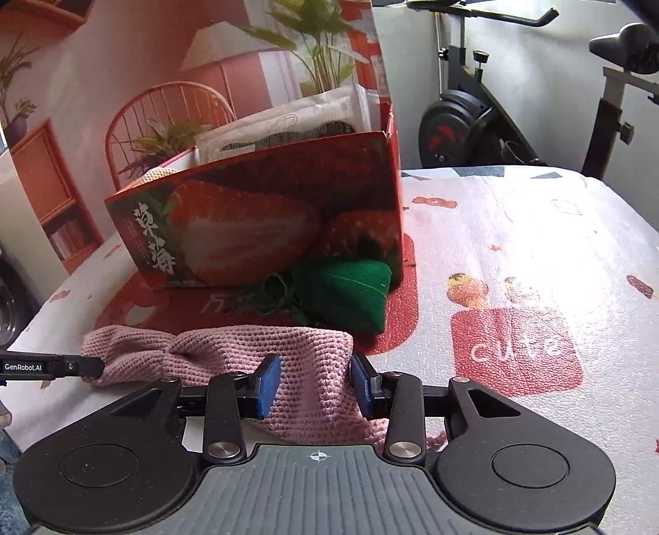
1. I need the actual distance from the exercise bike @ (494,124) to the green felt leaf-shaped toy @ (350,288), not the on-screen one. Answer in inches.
I get 37.6 in.
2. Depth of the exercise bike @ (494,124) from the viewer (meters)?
The depth is 0.769 m.
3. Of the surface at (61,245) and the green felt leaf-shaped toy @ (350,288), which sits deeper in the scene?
The surface at (61,245) is further.
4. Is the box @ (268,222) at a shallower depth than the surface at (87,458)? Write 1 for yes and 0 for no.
0
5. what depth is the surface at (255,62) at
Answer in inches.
Approximately 27.5 in.
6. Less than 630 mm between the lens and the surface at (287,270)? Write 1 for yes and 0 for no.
1
